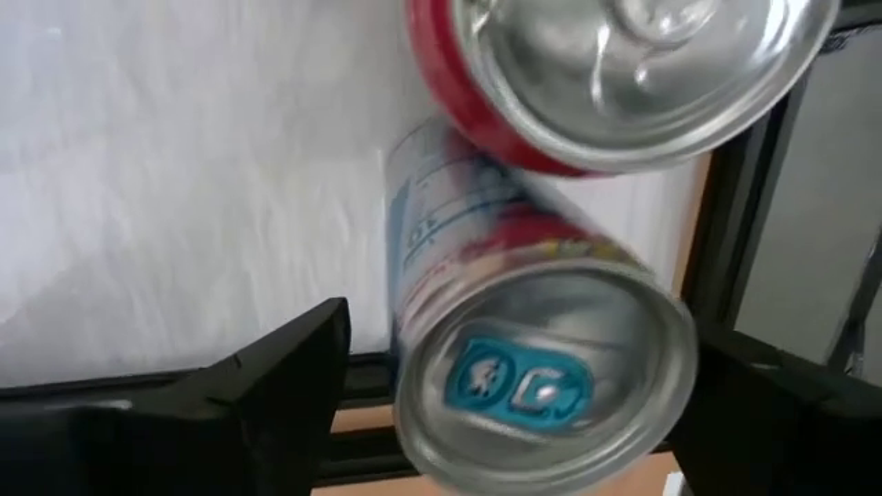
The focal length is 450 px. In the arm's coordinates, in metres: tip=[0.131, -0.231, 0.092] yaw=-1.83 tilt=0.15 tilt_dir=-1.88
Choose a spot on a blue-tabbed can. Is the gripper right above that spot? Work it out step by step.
Blue-tabbed can: at (538, 365)
Where the gripper would land: (484, 321)
Offset right in the picture ≈ 0.001 m
Offset up in the picture ≈ 0.011 m (measured in the arm's xy plane; from this camera angle, the point appears below the landing spot)
Picture right, in the arm's axes = (cos(yaw), sin(yaw)) = (cos(-1.83), sin(-1.83)) = (-0.256, -0.967)
Picture up, in the arm's axes = (-sin(yaw), cos(yaw)) = (0.967, -0.256)
Move = offset right × picture right + offset up × picture up = 0.001 × (-0.256, -0.967) + 0.011 × (0.967, -0.256) = (0.010, -0.004) m
Goal = tip + move = (0.131, -0.231) + (0.010, -0.004) = (0.141, -0.235) m
Length of the move = √(0.010² + (-0.004)²) = 0.011 m
Lined up (within 0.02 m)? 0.011 < 0.02, so yes
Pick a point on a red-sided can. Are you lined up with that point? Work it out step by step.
Red-sided can: at (620, 69)
Where the gripper would land: (484, 321)
Offset right in the picture ≈ 0.012 m
Offset up in the picture ≈ 0.058 m
Picture right, in the arm's axes = (cos(yaw), sin(yaw)) = (cos(-1.83), sin(-1.83)) = (-0.256, -0.967)
Picture up, in the arm's axes = (-sin(yaw), cos(yaw)) = (0.967, -0.256)
Move = offset right × picture right + offset up × picture up = 0.012 × (-0.256, -0.967) + 0.058 × (0.967, -0.256) = (0.053, -0.026) m
Goal = tip + move = (0.131, -0.231) + (0.053, -0.026) = (0.184, -0.257) m
Length of the move = √(0.053² + (-0.026)²) = 0.059 m
Lined up (within 0.02 m)? 0.059 ≥ 0.02, so no
